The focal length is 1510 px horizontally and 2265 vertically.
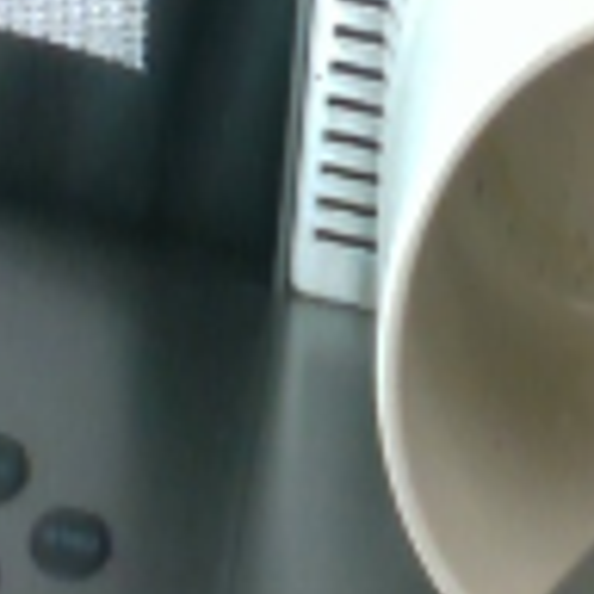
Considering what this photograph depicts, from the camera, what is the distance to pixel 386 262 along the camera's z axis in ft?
0.796

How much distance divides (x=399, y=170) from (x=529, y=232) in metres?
0.076

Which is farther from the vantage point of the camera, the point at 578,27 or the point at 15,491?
the point at 15,491

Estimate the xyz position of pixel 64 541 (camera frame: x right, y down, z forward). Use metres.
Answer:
(-0.043, 0.031, 0.290)

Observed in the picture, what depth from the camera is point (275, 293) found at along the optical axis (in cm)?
34.9

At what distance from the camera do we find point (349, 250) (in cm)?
34.1

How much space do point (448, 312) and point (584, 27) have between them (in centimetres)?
8.2

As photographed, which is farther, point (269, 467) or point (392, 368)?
point (269, 467)

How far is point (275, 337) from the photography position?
33.8cm

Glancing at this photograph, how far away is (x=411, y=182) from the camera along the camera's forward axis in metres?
0.238

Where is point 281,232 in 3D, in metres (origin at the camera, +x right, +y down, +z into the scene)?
(-0.004, -0.010, 0.347)

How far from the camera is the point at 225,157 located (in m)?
0.355

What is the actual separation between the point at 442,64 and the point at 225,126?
4.43 inches

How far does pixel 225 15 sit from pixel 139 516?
8.6cm

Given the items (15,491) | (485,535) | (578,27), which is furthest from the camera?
(15,491)

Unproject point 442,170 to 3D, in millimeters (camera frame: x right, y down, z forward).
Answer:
(22, -13, 229)

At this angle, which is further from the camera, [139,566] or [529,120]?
[529,120]

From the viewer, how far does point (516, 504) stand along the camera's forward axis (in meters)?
0.282

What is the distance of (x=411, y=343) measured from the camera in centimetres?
25.7

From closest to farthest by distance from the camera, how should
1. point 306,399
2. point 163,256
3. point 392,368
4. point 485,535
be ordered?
point 392,368 < point 485,535 < point 306,399 < point 163,256

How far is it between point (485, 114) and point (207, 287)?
13.2 cm

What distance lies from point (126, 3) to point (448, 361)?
0.105 meters

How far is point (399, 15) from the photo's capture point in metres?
0.296
